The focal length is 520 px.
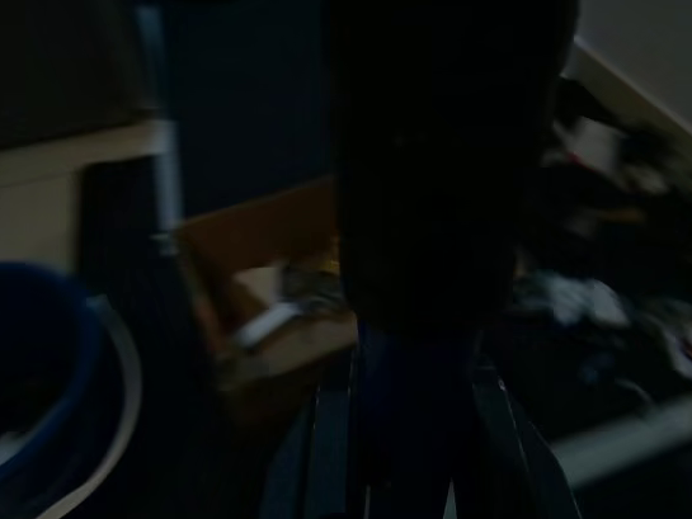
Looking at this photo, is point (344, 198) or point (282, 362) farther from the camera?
point (282, 362)

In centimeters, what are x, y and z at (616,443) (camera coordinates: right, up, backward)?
(39.3, -26.8, -74.5)

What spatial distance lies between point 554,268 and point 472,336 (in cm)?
92.7

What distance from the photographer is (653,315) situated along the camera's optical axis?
0.858 m

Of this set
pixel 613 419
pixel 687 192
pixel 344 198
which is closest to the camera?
pixel 344 198

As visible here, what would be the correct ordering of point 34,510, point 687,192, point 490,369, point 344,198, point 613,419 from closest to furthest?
point 344,198, point 490,369, point 34,510, point 613,419, point 687,192

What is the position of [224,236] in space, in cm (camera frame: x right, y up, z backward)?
(-19.4, 3.7, -82.8)

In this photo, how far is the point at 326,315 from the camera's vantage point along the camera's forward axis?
0.867 m

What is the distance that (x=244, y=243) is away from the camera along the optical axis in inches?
33.62

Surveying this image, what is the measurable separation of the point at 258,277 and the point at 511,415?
831 millimetres

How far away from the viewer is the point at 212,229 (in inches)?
31.90

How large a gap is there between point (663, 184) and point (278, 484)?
1210 mm

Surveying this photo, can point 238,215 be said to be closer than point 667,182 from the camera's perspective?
Yes

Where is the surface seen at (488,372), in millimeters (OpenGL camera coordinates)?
(26, -21, -94)

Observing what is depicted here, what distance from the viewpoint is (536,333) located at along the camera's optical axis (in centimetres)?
86.0

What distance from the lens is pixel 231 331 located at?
33.26 inches

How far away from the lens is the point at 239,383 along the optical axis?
0.615 meters

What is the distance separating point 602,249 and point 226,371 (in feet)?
2.372

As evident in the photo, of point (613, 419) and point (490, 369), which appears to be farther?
point (613, 419)

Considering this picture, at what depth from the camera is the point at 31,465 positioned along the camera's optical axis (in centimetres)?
50.3

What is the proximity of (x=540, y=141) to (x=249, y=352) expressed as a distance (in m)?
0.801

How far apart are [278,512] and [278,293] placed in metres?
0.816

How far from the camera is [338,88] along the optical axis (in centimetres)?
6.5
